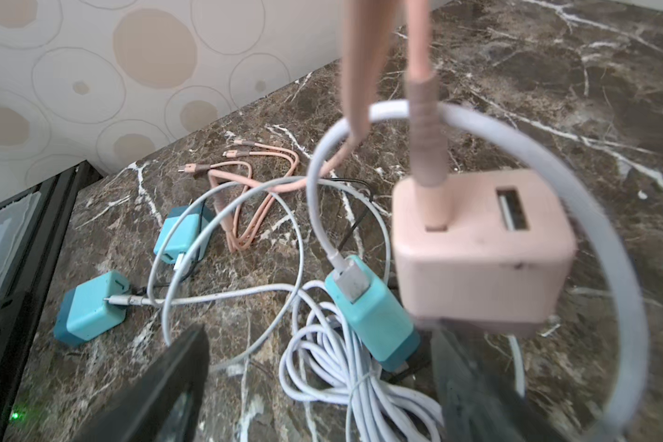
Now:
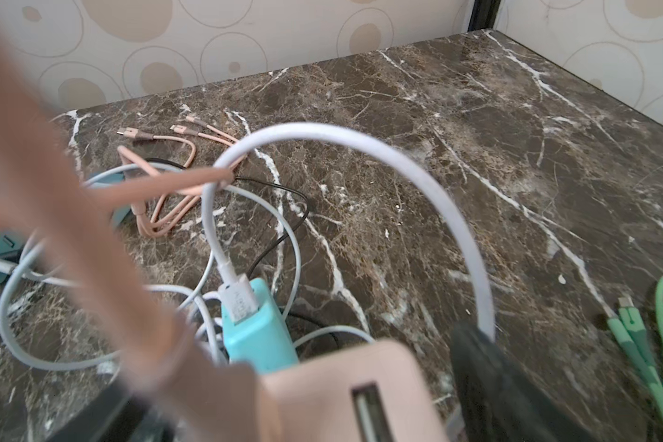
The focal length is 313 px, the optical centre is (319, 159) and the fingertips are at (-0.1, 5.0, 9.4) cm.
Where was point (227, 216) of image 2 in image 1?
[298, 217]
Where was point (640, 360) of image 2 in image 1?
out of view
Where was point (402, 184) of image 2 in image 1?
[455, 147]
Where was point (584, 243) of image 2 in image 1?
[656, 155]
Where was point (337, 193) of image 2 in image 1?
[394, 172]
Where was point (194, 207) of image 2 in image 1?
[267, 217]
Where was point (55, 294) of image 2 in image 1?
[171, 320]
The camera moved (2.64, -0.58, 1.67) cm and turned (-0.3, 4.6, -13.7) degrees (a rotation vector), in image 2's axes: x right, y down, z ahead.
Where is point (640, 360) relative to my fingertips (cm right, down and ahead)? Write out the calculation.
In image 1: out of view, so can't triangulate
Estimated depth ≈ 17.4 cm
Right of the camera ≈ 17.9 cm
Down from the camera ≈ 10.5 cm
Offset = (right, down, depth) - fingertips = (17.9, 10.5, 17.4) - (-0.1, 5.0, 9.4) = (18.0, 5.5, 8.0) cm
Between the fingers? no
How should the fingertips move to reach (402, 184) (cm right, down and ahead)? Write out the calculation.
In image 1: (455, 147)
Lens distortion: small
Without the rotation = (455, 147) rotated by (0.3, -4.6, 13.7) degrees = (425, 174)
Parallax in x = 425 - 402 = 23 px
Pixels from centre = 425 - 319 = 106 px
Depth = (focal length · move right - pixels from centre · move ahead) / parallax = (313 · 2.64 - 106 · 1.67) / 23 = (826.32 - 177.02) / 23 = 649.3 / 23 = 28.2 cm
Right of the camera ≈ 7.5 cm
Down from the camera ≈ 2.1 cm
Offset = (right, down, depth) - fingertips = (7.5, 2.1, 28.2) - (-0.1, 5.0, 9.4) = (7.6, -2.9, 18.8) cm
Between the fingers? no
